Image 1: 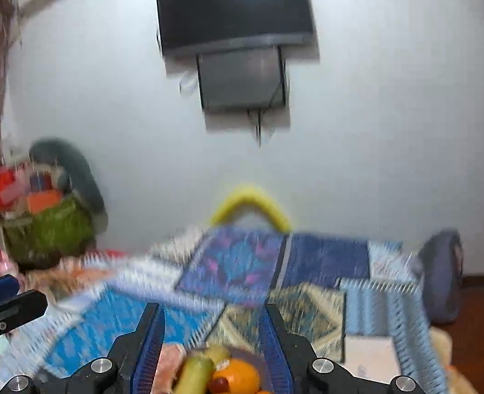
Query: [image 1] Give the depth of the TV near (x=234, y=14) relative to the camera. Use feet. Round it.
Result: 4ft.
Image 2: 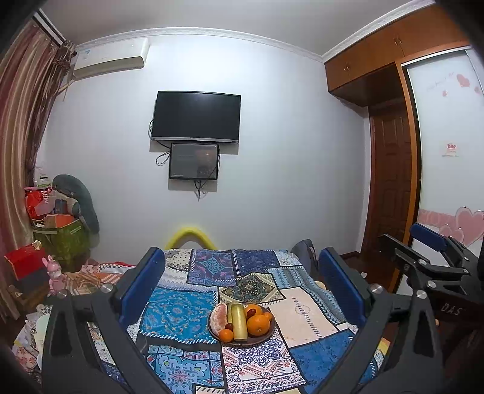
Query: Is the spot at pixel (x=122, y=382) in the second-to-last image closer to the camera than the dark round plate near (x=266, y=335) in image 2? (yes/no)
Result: Yes.
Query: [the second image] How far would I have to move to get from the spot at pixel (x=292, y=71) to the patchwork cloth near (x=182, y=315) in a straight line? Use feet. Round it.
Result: 7ft.
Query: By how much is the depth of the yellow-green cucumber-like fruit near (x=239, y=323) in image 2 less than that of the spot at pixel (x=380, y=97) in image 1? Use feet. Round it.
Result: 3ft.
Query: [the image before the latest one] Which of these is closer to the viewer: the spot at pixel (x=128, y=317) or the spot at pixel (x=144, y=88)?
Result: The spot at pixel (x=128, y=317).
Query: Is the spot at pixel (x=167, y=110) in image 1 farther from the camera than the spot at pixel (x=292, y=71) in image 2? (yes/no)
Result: No.
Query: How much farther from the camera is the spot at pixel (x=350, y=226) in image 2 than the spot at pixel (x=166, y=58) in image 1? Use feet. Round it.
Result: 2ft.
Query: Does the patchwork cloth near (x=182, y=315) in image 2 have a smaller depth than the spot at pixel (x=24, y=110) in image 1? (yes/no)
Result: Yes.
